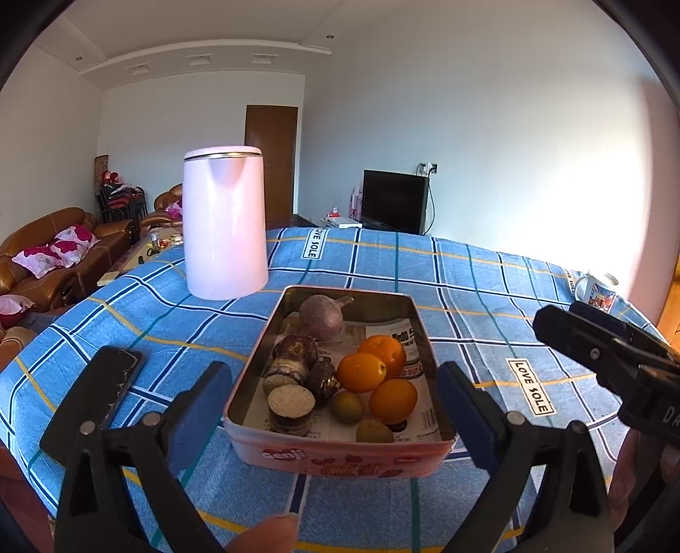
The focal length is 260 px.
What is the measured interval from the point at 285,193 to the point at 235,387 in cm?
452.1

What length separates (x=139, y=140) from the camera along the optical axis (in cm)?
265.1

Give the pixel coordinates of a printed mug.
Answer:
[595,289]

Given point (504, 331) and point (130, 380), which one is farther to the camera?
point (504, 331)

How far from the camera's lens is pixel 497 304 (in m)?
0.389

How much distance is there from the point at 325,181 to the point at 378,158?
1241 mm

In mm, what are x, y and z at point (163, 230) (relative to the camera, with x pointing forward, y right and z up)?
(2086, -1634, 588)

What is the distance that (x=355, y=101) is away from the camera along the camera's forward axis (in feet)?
7.481

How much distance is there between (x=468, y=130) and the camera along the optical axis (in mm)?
1260

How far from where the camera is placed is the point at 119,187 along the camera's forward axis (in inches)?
100.05

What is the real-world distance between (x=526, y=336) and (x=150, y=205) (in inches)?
176.08

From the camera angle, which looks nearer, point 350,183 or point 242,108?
point 350,183

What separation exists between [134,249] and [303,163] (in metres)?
3.140

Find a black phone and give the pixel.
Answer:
(91, 397)

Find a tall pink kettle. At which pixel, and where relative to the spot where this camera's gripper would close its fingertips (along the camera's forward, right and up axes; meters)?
[225,221], offset (0.186, -0.143, 0.127)

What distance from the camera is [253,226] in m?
0.352

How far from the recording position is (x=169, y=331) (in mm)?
271

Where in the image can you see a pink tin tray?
(340, 455)

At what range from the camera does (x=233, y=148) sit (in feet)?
0.924

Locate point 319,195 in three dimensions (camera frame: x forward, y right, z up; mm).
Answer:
(3498, -181, 1349)

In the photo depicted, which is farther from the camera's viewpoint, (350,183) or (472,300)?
(350,183)
